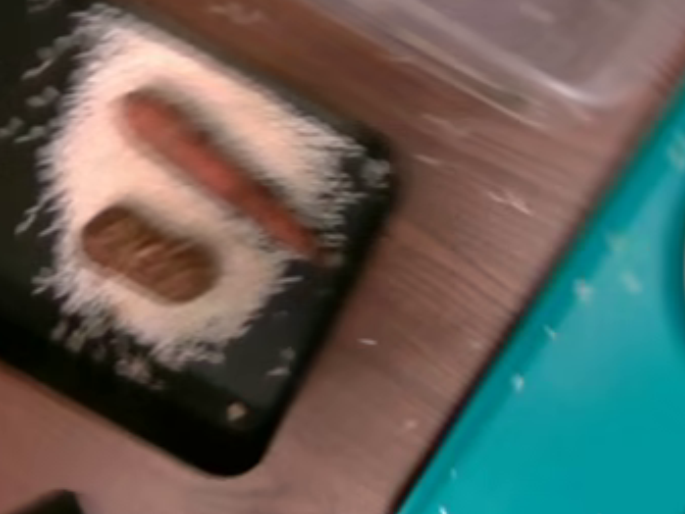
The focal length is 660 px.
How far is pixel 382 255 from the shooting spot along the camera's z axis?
0.347m

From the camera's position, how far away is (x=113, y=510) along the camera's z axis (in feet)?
1.243

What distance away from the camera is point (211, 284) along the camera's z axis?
34.3cm

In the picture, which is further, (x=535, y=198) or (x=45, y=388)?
(x=45, y=388)

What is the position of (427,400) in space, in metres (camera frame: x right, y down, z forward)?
(0.046, 0.078, 0.352)

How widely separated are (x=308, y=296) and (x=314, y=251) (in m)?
0.025

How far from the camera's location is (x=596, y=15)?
0.321m

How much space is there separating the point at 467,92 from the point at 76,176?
206 mm

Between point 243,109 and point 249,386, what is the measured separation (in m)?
0.145

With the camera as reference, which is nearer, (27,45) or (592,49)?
(592,49)

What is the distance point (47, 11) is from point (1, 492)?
10.44 inches

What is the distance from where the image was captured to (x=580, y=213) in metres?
0.333

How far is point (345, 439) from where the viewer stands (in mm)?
359

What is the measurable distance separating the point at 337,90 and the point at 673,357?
0.729 ft

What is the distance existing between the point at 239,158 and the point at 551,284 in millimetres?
173

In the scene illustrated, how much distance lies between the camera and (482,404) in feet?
1.133

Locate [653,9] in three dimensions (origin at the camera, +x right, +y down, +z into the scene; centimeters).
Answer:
(15.2, -12.1, 31.8)

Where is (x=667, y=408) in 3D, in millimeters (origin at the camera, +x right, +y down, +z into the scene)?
(172, 80, 334)

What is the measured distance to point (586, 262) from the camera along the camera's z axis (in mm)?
331

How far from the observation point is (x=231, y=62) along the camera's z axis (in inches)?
13.53

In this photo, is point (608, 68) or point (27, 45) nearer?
point (608, 68)
